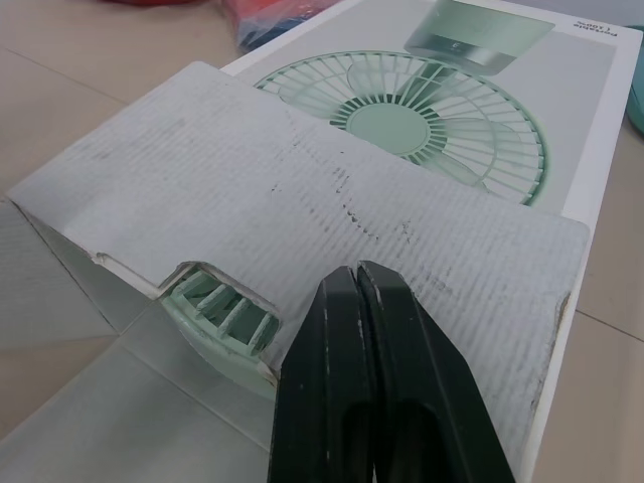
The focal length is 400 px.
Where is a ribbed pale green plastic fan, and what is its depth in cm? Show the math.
Location: (430, 113)
Opposite edges: (308, 58), (545, 163)
Apparent span = √((545 − 308)² + (163 − 58)²) = 259 px
Real span ≈ 10.6 cm
Distance from the camera = focal length × real span ÷ apparent span = 400 × 10.6 ÷ 259 = 16.4 cm
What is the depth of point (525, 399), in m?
0.084
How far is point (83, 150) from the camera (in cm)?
12.9
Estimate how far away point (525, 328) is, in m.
0.095
